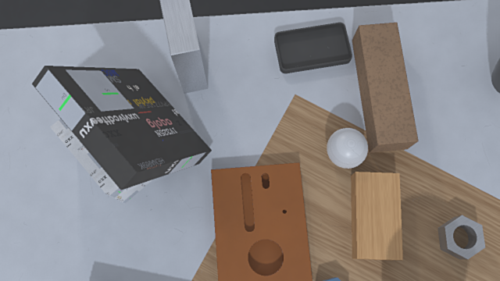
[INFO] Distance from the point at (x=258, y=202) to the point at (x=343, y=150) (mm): 103
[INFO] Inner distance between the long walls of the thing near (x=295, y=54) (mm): 45
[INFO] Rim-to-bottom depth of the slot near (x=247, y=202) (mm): 6
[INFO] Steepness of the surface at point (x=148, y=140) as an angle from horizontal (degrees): 60
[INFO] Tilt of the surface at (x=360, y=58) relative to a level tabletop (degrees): 89
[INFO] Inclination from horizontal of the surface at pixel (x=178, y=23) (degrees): 0
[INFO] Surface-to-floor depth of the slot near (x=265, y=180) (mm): 11
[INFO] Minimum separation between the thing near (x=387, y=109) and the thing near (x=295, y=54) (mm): 4
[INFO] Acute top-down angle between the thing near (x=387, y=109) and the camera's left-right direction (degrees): 85
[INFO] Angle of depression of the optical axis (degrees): 76
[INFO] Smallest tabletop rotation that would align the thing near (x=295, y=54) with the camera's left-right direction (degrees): 10
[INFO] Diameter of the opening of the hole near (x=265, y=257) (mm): 37
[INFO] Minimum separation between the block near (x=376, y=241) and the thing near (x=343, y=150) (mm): 5
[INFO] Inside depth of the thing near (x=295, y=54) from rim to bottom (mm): 8
